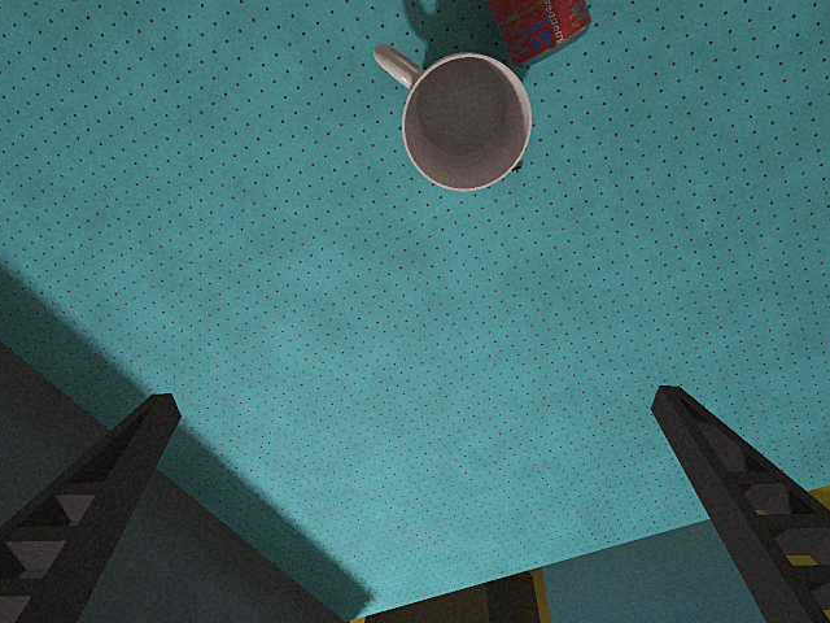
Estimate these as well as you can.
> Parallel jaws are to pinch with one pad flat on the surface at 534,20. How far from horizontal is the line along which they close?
Around 72°.
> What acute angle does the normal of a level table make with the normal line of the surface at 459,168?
Around 87°.
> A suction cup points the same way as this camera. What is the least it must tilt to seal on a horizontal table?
Around 31°.
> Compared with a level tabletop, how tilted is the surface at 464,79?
Around 0°.
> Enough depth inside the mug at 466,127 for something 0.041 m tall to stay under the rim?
Yes.
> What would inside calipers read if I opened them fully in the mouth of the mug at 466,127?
Around 0.074 m.
